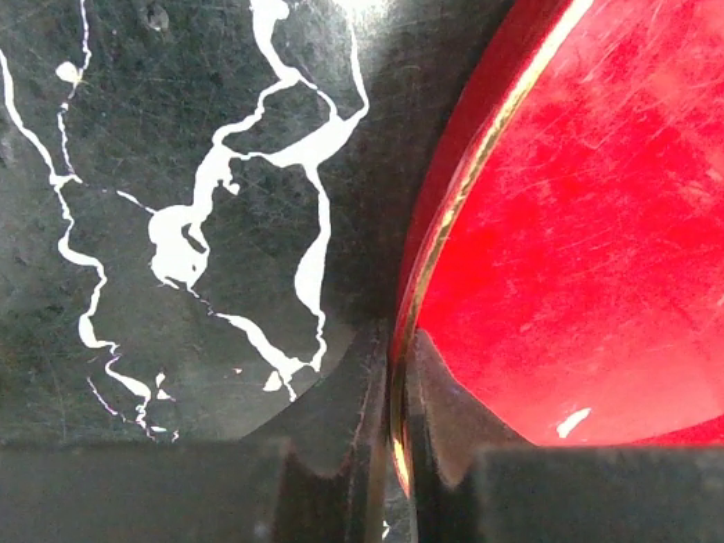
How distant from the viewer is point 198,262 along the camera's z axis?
0.12m

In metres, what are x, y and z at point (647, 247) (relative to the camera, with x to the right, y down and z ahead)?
(0.071, -0.006, 0.145)

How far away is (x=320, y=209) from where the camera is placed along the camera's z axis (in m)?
0.12

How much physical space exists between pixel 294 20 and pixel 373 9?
0.01 meters

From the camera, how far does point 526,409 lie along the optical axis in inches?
7.18

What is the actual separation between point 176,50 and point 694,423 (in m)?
0.22

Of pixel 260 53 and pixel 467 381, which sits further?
pixel 467 381

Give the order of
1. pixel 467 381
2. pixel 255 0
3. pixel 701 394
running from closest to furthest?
pixel 255 0
pixel 467 381
pixel 701 394

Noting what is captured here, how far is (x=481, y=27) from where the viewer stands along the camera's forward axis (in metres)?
0.10

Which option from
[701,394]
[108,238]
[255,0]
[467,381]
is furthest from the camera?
[701,394]

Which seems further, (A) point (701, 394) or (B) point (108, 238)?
(A) point (701, 394)

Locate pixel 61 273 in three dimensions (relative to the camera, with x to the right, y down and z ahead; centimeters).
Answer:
(-5.7, 0.0, 11.9)

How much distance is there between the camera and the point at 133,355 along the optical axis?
0.451 feet

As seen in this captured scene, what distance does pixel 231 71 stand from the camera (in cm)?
9.9

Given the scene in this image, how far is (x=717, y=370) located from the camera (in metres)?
0.20

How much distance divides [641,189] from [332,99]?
2.90 inches

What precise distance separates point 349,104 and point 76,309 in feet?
0.23

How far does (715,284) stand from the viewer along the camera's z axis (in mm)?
162

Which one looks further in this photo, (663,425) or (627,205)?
(663,425)

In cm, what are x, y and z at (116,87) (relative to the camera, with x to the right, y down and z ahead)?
(-3.9, -2.9, 9.7)

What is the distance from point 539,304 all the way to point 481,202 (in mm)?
41

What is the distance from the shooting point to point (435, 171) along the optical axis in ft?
0.36

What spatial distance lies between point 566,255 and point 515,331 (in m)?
0.03
